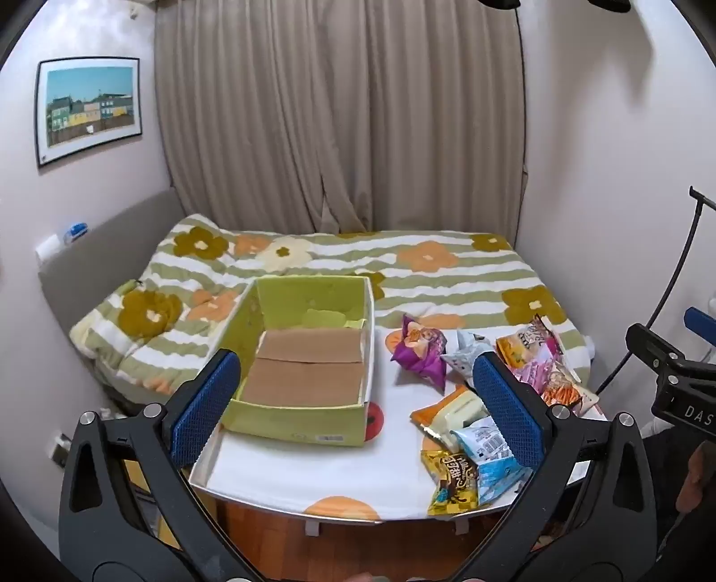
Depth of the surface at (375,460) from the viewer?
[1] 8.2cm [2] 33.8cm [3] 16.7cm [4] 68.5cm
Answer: 2
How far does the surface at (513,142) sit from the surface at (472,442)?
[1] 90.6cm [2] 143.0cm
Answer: 2
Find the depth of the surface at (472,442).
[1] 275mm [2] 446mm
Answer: 1
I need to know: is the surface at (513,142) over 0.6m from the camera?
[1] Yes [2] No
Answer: 1
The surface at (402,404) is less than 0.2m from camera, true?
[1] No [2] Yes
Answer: 1
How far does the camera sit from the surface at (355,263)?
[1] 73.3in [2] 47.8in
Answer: 2
